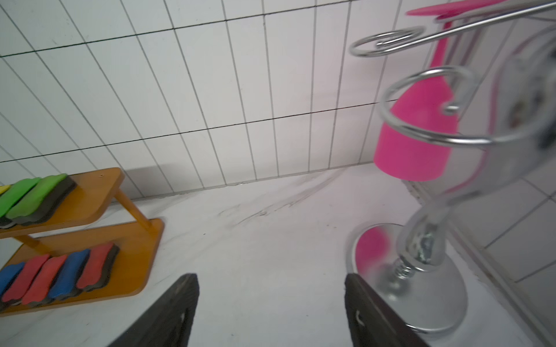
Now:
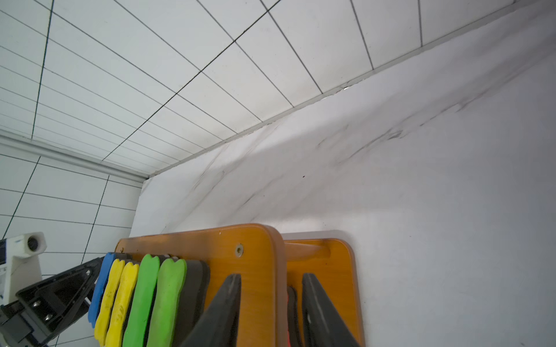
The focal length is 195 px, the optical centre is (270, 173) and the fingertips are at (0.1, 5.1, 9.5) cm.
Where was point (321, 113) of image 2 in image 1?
[223, 195]
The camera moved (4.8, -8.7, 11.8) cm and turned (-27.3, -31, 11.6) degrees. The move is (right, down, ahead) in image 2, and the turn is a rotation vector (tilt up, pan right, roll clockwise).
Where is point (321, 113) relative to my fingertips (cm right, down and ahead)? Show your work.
Same point in image 1: (223, 195)
Lens distortion: small, but non-square pixels can throw off triangulation
Depth ≈ 30.8 cm
Right of the camera ≈ 8.1 cm
Down from the camera ≈ -8.9 cm
From the fingertips = (right, down, depth) − fingertips = (8.1, -8.9, 30.8) − (0.1, 5.1, 9.5) = (8.0, -14.0, 21.3) cm
If I closed now, would that point be between the fingertips? no
